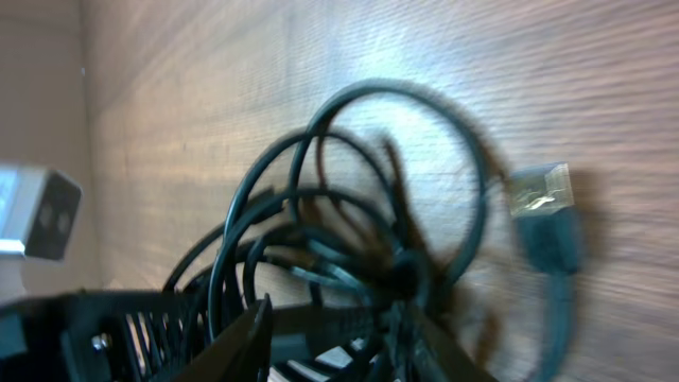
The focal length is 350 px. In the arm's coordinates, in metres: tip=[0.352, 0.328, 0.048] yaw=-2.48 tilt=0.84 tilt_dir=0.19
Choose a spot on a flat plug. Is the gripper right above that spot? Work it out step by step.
Flat plug: pixel (541, 191)
Going straight down, the gripper lands at: (441, 269)
Offset right in the image: about 0.034 m
Offset up in the image: about 0.034 m
Image right, in the arm's axes = (cos(yaw), sin(yaw)) = (cos(-2.48), sin(-2.48)) = (-0.789, -0.614)
Image up, in the arm's axes = (-sin(yaw), cos(yaw)) = (0.614, -0.789)
Move = offset right * image right + offset up * image up = 0.034 * (-0.789, -0.614) + 0.034 * (0.614, -0.789) = (-0.006, -0.048) m
Target = tip + move = (0.352, 0.328) + (-0.006, -0.048) = (0.346, 0.280) m
Length of the move = sqrt((-0.006)^2 + (-0.048)^2) = 0.048 m
Lined up (within 0.02 m)? 0.048 >= 0.02, so no
